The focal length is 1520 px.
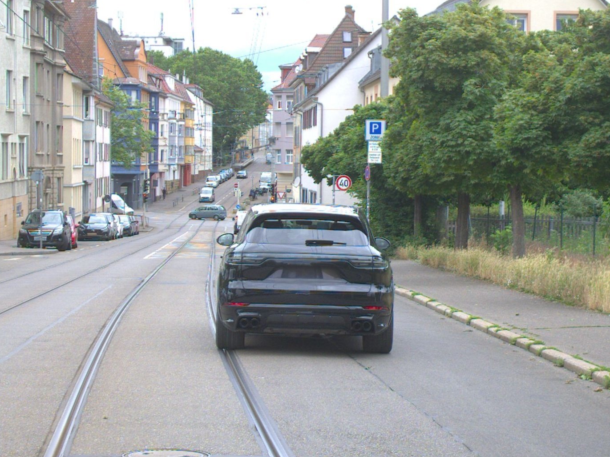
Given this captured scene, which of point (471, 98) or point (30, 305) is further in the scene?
point (471, 98)

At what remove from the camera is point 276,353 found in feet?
55.2

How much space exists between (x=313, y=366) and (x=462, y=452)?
5.45 metres

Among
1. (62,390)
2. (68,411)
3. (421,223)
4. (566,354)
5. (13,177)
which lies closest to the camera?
(68,411)

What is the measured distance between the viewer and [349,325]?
52.2 feet

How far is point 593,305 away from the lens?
25.3 meters

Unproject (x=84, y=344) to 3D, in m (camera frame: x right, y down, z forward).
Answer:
(-2.55, 1.34, 17.61)

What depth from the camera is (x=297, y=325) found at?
631 inches

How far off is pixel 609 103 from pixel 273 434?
16.0 meters

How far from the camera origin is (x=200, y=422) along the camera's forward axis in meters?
11.4

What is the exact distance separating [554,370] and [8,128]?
175 ft

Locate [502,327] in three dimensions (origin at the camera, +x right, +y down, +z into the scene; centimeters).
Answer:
(279, 139, 2158)

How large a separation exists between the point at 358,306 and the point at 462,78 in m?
17.3

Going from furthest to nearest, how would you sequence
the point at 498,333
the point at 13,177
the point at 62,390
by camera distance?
the point at 13,177
the point at 498,333
the point at 62,390

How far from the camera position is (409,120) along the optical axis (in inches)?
1596

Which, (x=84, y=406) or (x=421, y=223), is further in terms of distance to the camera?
(x=421, y=223)

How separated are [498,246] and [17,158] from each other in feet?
112

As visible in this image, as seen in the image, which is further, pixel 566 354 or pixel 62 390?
pixel 566 354

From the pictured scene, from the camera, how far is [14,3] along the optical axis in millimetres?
68438

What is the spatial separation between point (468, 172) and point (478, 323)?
15630 mm

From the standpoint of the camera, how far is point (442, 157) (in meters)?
33.3

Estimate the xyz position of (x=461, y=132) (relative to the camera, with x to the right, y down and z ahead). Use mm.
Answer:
(3344, -2035, 32664)

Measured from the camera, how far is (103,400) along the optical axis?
12.6 metres
